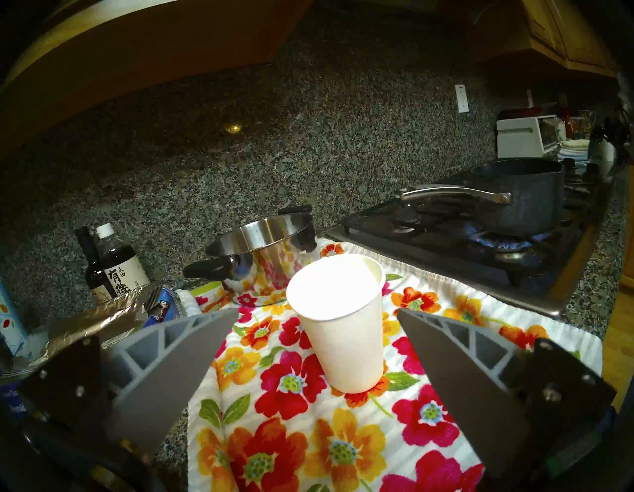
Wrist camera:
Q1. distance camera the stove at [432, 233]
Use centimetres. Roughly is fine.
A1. 44 cm

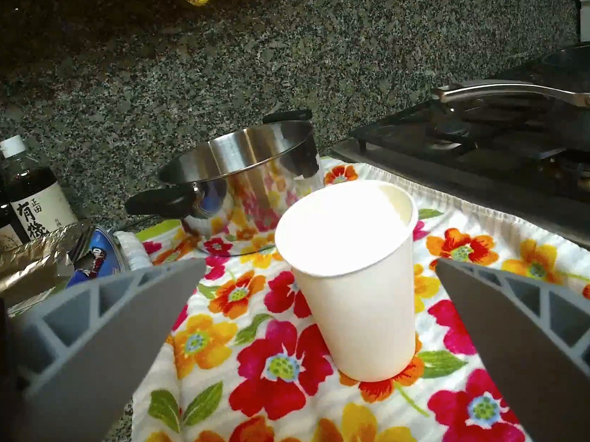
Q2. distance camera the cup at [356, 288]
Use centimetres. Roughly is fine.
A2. 17 cm

